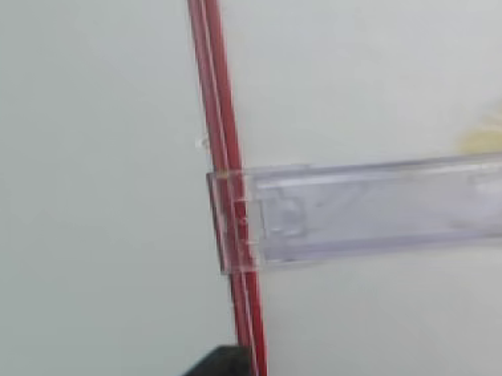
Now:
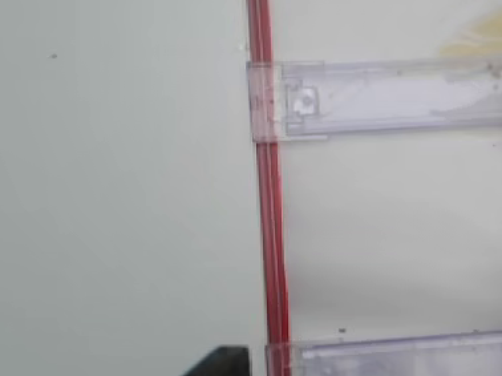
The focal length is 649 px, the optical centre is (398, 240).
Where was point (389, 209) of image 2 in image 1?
[398, 343]
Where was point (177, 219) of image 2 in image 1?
[137, 364]
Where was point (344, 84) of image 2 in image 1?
[336, 191]
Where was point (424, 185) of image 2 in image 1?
[441, 314]
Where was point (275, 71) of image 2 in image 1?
[246, 181]
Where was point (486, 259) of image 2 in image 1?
out of view
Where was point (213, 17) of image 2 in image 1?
[156, 109]
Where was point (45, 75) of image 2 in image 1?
out of view
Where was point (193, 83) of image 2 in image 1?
[138, 196]
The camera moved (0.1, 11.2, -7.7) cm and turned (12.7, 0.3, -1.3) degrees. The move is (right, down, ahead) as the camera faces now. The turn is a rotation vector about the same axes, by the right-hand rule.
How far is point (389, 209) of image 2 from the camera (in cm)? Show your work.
In image 1: (398, 343)
Lens distortion: small
With the camera's turn undone = (398, 343) rotated by (-12.7, -0.3, 1.3) degrees = (390, 498)
Parallax in y = 498 - 209 = 289 px
Pixels from centre = 498 - 240 = 258 px
Depth = (focal length * move down - pixels from centre * move ahead) / parallax = (649 * 11.2 - 258 * (-7.7)) / 289 = (7268.8 - (-1986.6)) / 289 = 9255.4 / 289 = 32.0 cm
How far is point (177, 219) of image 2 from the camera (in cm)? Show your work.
In image 1: (137, 364)
Lens distortion: small
With the camera's turn undone = (137, 364) rotated by (-12.7, -0.3, 1.3) degrees = (110, 516)
Parallax in y = 516 - 219 = 297 px
Pixels from centre = 516 - 240 = 276 px
Depth = (focal length * move down - pixels from centre * move ahead) / parallax = (649 * 11.2 - 276 * (-7.7)) / 297 = (7268.8 - (-2125.2)) / 297 = 9394 / 297 = 31.6 cm
